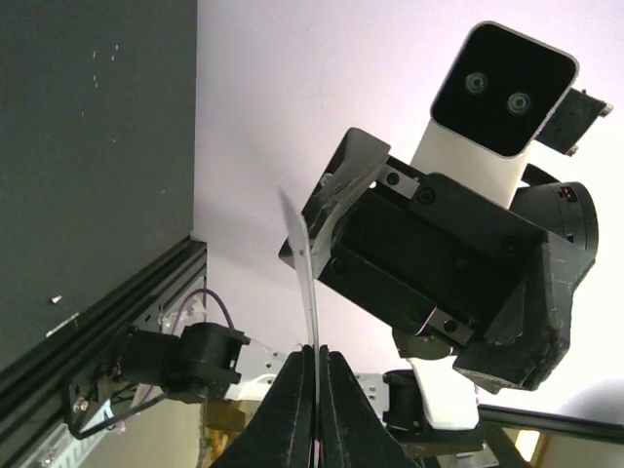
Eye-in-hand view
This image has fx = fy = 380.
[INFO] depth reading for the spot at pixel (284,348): 82.9 centimetres
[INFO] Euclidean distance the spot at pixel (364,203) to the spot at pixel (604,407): 93.1 centimetres
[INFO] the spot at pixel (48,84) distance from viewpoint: 30.8 centimetres
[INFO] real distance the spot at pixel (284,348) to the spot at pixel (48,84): 65.5 centimetres
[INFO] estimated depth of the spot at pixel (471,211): 15.8 centimetres
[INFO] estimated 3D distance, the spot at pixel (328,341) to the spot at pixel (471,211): 66.5 centimetres
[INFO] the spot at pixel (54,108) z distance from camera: 31.9 centimetres
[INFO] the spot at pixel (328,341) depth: 78.3 centimetres
